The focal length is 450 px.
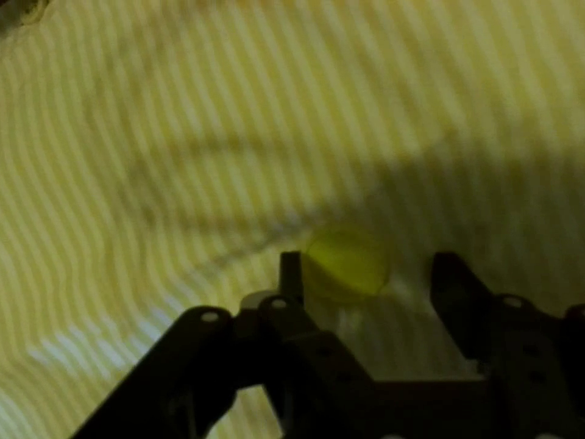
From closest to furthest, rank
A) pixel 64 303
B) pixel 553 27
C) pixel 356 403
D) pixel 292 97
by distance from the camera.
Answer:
pixel 356 403
pixel 553 27
pixel 292 97
pixel 64 303

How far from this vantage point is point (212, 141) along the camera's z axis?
17.7cm

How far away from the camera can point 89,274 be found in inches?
7.74

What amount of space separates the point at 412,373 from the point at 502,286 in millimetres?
43

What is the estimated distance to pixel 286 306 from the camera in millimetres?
123

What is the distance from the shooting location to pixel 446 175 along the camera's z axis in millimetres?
151

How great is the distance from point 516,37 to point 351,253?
0.289ft

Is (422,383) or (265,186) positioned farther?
(265,186)

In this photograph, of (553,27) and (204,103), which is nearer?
(553,27)

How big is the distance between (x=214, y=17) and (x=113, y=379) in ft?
0.526

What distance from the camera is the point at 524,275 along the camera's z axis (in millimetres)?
145

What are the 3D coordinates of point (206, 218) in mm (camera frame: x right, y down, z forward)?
(-35, 0, 179)

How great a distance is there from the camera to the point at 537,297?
0.473ft

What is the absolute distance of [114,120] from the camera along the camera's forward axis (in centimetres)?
19.2

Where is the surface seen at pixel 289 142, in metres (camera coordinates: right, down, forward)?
(-0.001, -0.029, 0.168)

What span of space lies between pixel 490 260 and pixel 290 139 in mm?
81

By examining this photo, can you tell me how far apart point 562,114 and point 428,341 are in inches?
3.34

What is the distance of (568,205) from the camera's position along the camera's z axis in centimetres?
14.1

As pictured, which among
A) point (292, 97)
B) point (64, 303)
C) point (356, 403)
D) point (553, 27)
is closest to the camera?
point (356, 403)

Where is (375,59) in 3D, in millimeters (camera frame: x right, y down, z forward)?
(29, -56, 158)

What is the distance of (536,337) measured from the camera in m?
0.101

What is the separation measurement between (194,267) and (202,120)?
5.9 centimetres

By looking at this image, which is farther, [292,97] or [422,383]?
[292,97]
